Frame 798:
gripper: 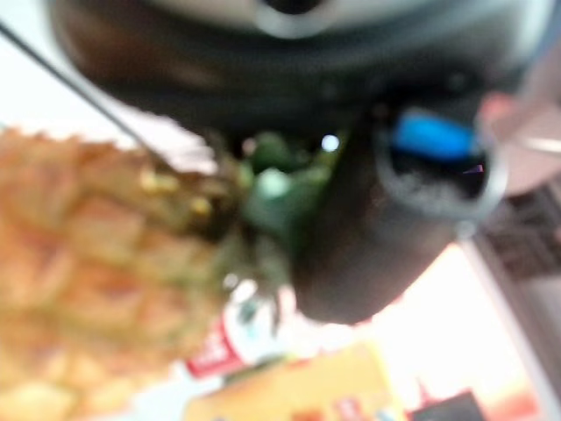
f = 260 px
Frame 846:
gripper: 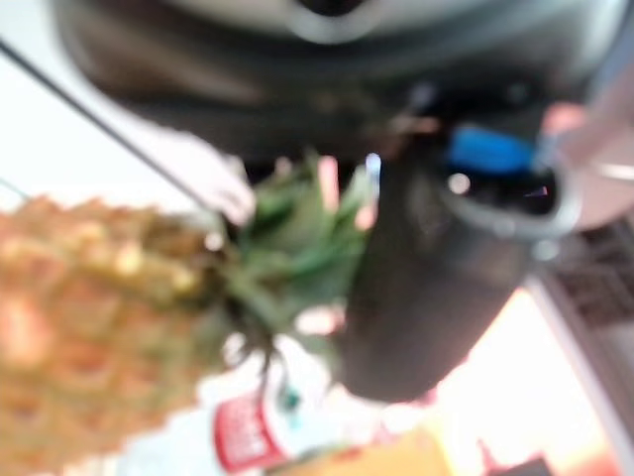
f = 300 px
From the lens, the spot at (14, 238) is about 4.7 cm away.
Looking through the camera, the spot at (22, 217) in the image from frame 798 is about 5.4 cm away.
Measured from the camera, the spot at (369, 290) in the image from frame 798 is 5.6 cm away.
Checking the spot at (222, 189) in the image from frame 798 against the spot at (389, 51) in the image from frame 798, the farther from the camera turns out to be the spot at (222, 189) in the image from frame 798.
